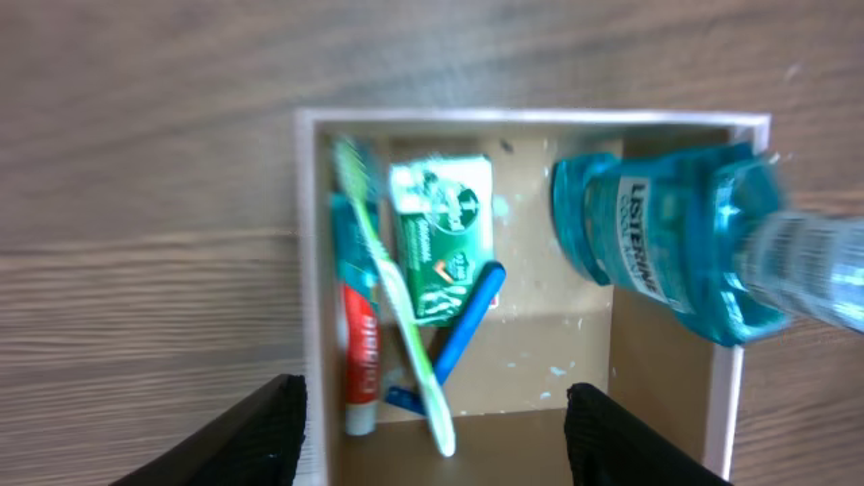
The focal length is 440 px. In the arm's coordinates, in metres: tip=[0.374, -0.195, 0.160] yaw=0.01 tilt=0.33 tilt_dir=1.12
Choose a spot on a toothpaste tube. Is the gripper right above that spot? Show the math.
Toothpaste tube: pixel (355, 265)
Going straight down, the gripper lands at: (392, 267)
Error right in the image ≈ -0.019 m
Error up in the image ≈ 0.001 m
Image right, in the arm's axes = (cos(yaw), sin(yaw)) = (cos(0.01), sin(0.01)) = (1.000, 0.010)
Image up, in the arm's axes = (-sin(yaw), cos(yaw)) = (-0.010, 1.000)
Move = error right * image right + error up * image up = -0.019 * (1.000, 0.010) + 0.001 * (-0.010, 1.000) = (-0.019, 0.001) m
New position = tip + move = (0.374, -0.195) + (-0.019, 0.001) = (0.355, -0.194) m
Length of the move = sqrt((-0.019)^2 + 0.001^2) = 0.019 m
Lined up (within 0.02 m)? 0.019 < 0.02, so yes
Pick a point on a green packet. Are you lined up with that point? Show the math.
Green packet: pixel (439, 184)
Going straight down, the gripper lands at: (392, 267)
Error right in the image ≈ 0.023 m
Error up in the image ≈ 0.043 m
Image right, in the arm's axes = (cos(yaw), sin(yaw)) = (cos(0.01), sin(0.01)) = (1.000, 0.010)
Image up, in the arm's axes = (-sin(yaw), cos(yaw)) = (-0.010, 1.000)
Move = error right * image right + error up * image up = 0.023 * (1.000, 0.010) + 0.043 * (-0.010, 1.000) = (0.023, 0.043) m
New position = tip + move = (0.374, -0.195) + (0.023, 0.043) = (0.397, -0.152) m
Length of the move = sqrt(0.023^2 + 0.043^2) = 0.049 m
Lined up (within 0.02 m)? 0.049 >= 0.02, so no
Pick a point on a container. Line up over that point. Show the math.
Container: pixel (571, 331)
Going straight down, the gripper lands at: (392, 267)
Error right in the image ≈ 0.116 m
Error up in the image ≈ -0.051 m
Image right, in the arm's axes = (cos(yaw), sin(yaw)) = (cos(0.01), sin(0.01)) = (1.000, 0.010)
Image up, in the arm's axes = (-sin(yaw), cos(yaw)) = (-0.010, 1.000)
Move = error right * image right + error up * image up = 0.116 * (1.000, 0.010) + (-0.051) * (-0.010, 1.000) = (0.117, -0.050) m
New position = tip + move = (0.374, -0.195) + (0.117, -0.050) = (0.491, -0.245) m
Length of the move = sqrt(0.117^2 + (-0.050)^2) = 0.127 m
Lined up before moving (within 0.02 m)? 0.127 >= 0.02, so no
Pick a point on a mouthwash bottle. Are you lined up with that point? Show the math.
Mouthwash bottle: pixel (672, 222)
Going straight down, the gripper lands at: (392, 267)
Error right in the image ≈ 0.098 m
Error up in the image ≈ 0.032 m
Image right, in the arm's axes = (cos(yaw), sin(yaw)) = (cos(0.01), sin(0.01)) = (1.000, 0.010)
Image up, in the arm's axes = (-sin(yaw), cos(yaw)) = (-0.010, 1.000)
Move = error right * image right + error up * image up = 0.098 * (1.000, 0.010) + 0.032 * (-0.010, 1.000) = (0.098, 0.033) m
New position = tip + move = (0.374, -0.195) + (0.098, 0.033) = (0.472, -0.162) m
Length of the move = sqrt(0.098^2 + 0.033^2) = 0.103 m
Lined up (within 0.02 m)? 0.103 >= 0.02, so no
